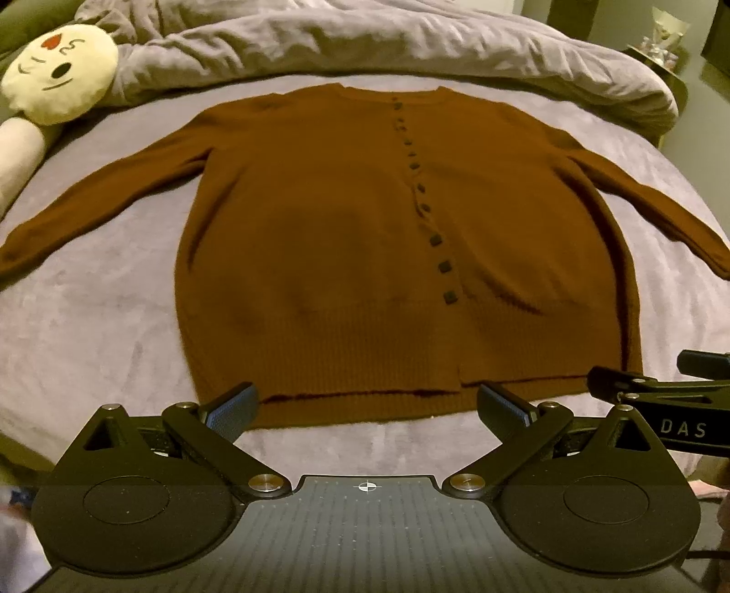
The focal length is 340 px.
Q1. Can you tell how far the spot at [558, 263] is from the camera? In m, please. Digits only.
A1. 0.276

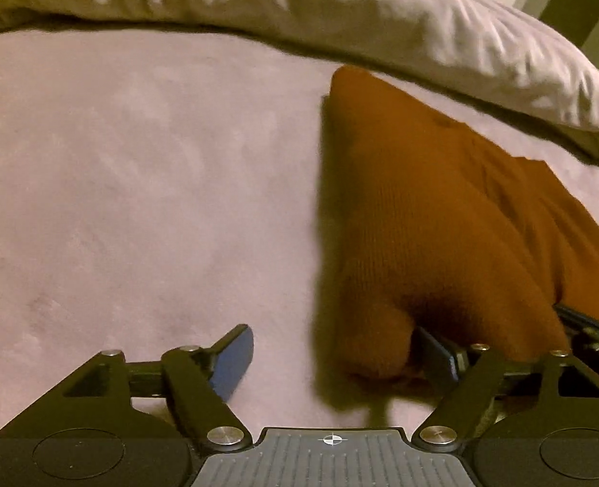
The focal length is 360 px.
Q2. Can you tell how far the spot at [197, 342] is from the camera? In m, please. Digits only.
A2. 0.160

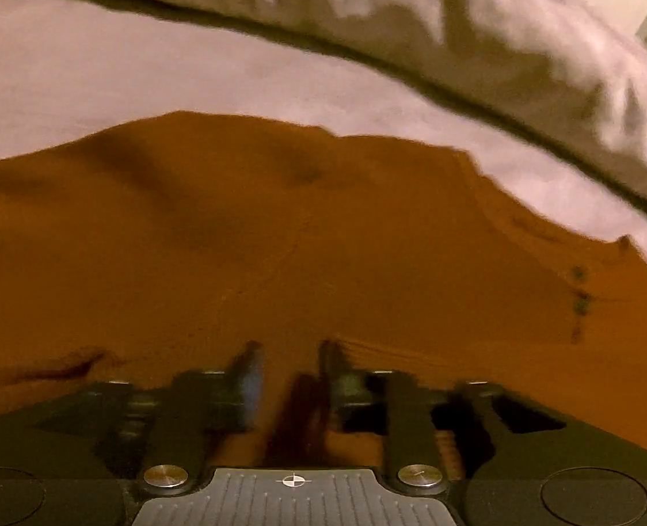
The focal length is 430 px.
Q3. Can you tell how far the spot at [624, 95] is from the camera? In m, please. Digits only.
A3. 0.325

